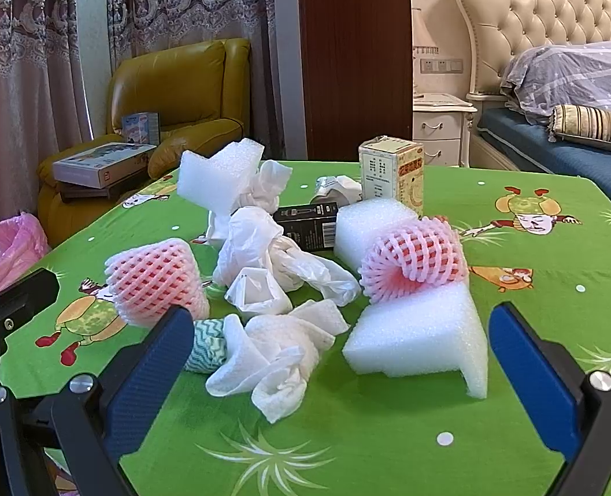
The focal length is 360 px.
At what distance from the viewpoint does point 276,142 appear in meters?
1.905

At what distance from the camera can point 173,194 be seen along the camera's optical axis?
1.892 feet

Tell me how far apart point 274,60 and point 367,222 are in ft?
5.441

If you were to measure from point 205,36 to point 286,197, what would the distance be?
168.8cm

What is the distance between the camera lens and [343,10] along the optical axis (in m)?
0.700

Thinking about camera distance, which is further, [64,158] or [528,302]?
[64,158]

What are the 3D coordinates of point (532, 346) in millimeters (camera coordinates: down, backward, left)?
(29, -81, -61)

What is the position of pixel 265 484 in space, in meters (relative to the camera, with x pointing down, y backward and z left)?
(0.140, -0.176, 0.027)

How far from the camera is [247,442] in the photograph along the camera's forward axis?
203mm

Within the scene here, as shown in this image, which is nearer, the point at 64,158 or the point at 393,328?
the point at 393,328

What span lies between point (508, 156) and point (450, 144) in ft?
1.020

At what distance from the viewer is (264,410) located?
0.196m

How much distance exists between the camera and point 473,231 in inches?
14.81

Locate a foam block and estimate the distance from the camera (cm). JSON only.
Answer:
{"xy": [424, 334], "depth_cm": 20.2}

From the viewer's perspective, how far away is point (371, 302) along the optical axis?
27.6 centimetres

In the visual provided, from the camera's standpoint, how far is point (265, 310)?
24.2cm

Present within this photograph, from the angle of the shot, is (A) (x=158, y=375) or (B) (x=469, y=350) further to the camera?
(B) (x=469, y=350)

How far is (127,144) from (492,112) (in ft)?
5.948
